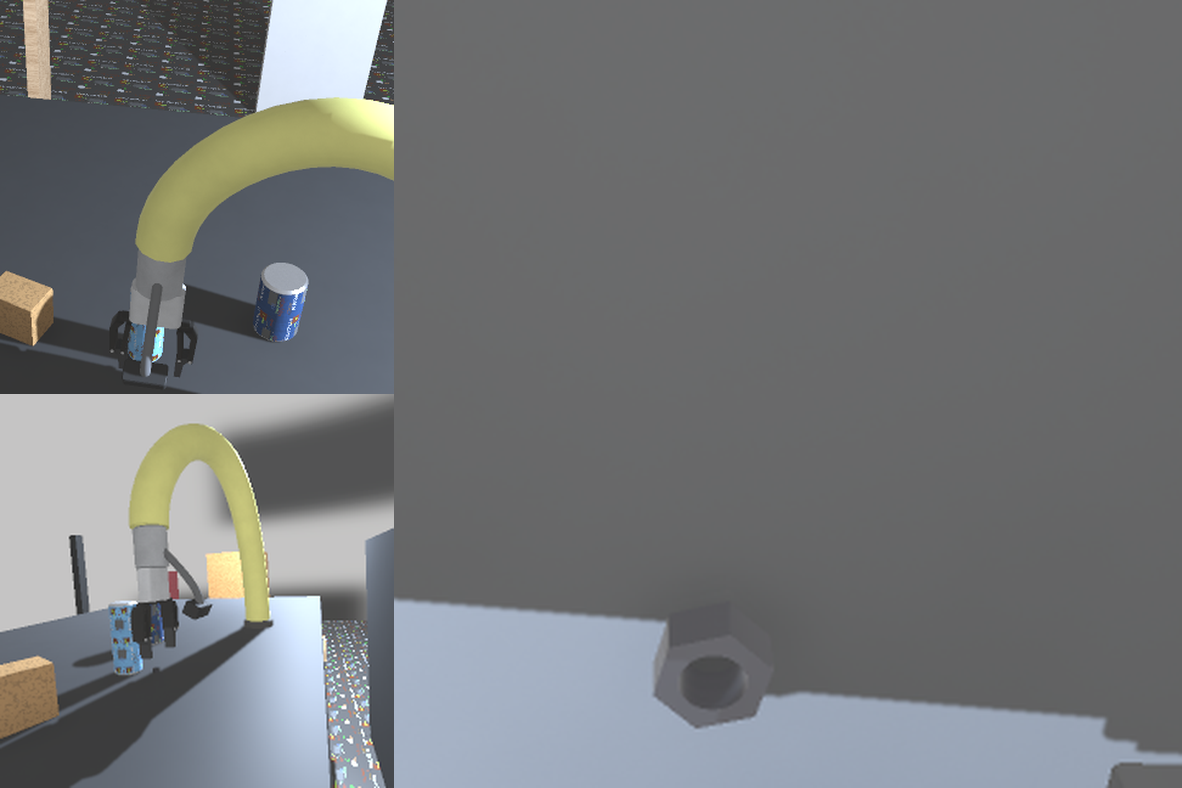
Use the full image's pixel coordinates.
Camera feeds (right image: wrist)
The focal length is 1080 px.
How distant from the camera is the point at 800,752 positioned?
0.465 feet

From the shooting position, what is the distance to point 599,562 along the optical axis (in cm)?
12.6

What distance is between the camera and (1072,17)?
105 millimetres

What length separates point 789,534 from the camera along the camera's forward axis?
12.7cm

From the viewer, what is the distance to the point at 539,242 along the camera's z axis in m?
0.11

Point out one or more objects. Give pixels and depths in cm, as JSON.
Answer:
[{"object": "nut", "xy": [712, 687], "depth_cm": 13.2}]

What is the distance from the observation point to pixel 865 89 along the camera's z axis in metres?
0.10
